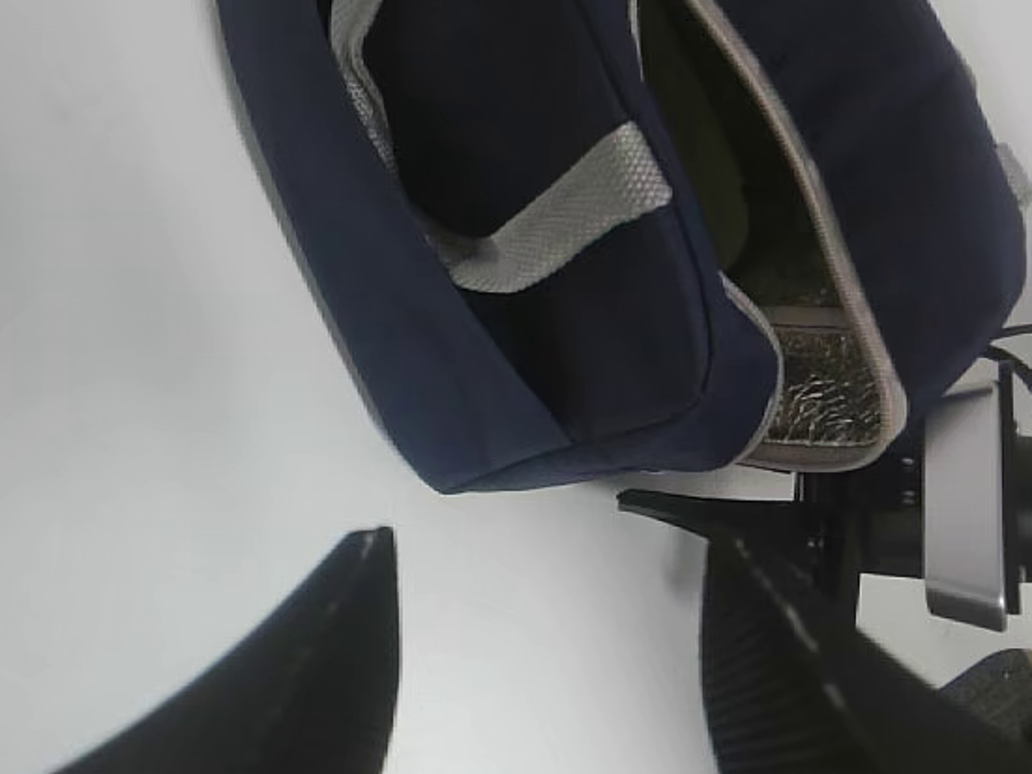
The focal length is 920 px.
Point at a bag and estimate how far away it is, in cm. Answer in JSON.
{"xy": [538, 289], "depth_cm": 26.3}
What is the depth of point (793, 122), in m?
0.28
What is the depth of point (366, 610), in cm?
10.0
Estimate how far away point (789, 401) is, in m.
0.31
